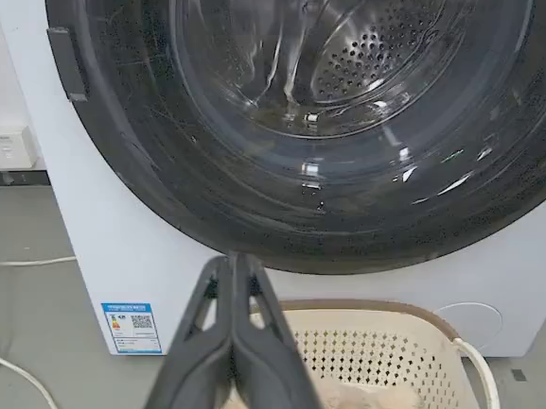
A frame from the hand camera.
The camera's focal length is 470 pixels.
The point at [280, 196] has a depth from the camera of 47.7cm.
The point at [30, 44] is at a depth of 40.9cm.
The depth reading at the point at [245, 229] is 47.8cm.
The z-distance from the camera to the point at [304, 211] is 47.5cm.
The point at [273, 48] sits 45.9cm from the camera.
